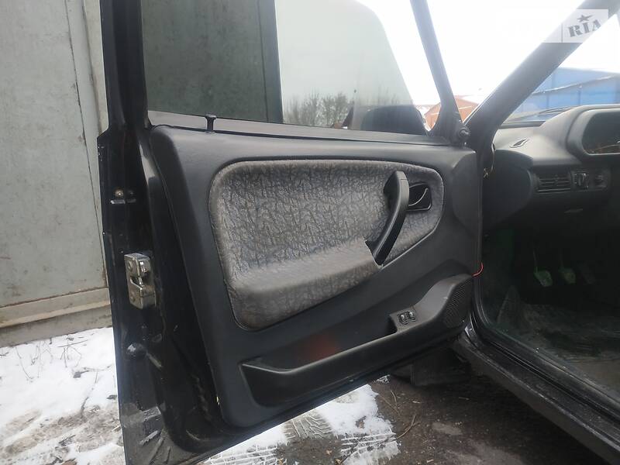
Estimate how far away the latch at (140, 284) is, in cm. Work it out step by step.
Opposite edges: (137, 252), (143, 309)
Actual span ≈ 10.3 cm
Apparent span = √((143 − 137)² + (309 − 252)²) = 57 px
Focal length ≈ 430 px
Depth = focal length × actual span / apparent span = 430 × 10.3 / 57 = 77.7 cm
